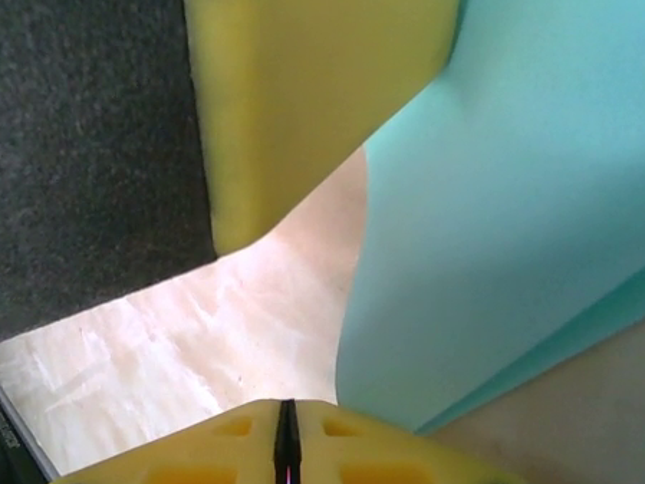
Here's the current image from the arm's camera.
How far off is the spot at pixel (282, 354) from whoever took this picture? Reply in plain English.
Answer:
The camera is 11.6 cm from the spot at pixel (282, 354).
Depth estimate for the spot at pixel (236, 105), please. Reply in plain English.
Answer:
Approximately 4.8 cm.
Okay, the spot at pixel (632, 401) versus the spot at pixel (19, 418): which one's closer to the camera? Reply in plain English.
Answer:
The spot at pixel (632, 401) sits closer.
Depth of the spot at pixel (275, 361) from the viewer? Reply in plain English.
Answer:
Its depth is about 11.8 cm.
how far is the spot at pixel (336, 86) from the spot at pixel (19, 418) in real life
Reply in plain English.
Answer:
Straight line: 35.4 cm.
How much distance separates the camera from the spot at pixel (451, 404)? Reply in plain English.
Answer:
8.6 cm, roughly.
